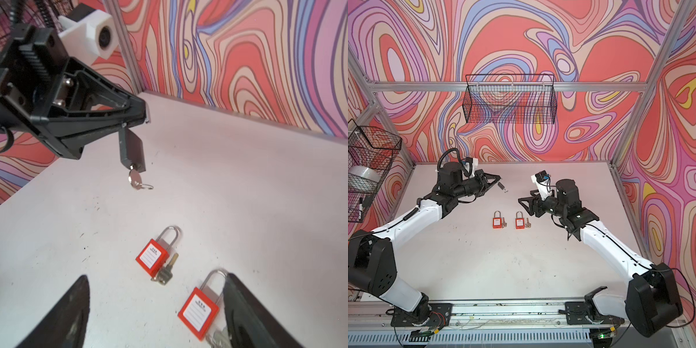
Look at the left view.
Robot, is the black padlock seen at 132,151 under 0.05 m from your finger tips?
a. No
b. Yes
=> a
